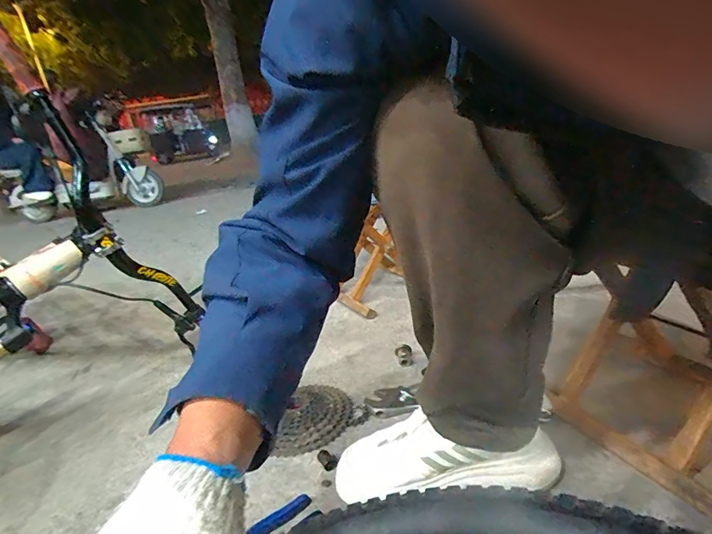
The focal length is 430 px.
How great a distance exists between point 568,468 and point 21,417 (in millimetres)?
968

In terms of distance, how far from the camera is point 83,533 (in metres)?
0.562

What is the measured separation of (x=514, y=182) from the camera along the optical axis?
26.3cm

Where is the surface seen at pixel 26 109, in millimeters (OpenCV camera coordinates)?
(-505, -241, 652)

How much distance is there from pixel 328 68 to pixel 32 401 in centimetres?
98.1

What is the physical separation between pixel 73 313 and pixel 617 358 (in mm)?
1494

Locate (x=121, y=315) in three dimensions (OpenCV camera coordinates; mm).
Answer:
(-699, 146, 1269)

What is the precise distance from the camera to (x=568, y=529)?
1.142ft

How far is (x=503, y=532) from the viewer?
0.370m

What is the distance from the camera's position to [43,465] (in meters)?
0.688

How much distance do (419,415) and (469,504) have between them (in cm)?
14.0

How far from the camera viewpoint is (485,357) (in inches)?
13.88

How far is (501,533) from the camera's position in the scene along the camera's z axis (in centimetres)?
37.0

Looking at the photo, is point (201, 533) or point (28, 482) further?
point (28, 482)

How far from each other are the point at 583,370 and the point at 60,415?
0.924 m

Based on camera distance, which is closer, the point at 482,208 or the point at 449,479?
the point at 482,208

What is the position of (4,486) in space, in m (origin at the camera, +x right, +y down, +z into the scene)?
(-0.542, 0.338, 0.654)

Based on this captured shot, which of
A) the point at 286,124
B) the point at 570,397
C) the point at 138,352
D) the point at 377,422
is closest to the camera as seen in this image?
the point at 286,124

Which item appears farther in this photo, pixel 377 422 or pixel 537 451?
pixel 377 422

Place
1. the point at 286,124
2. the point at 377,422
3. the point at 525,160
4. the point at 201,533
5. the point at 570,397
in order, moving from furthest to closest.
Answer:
the point at 377,422, the point at 570,397, the point at 286,124, the point at 525,160, the point at 201,533

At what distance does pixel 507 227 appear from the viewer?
279 mm

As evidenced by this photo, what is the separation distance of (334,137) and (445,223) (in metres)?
0.092

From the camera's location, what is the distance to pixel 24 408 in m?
0.855
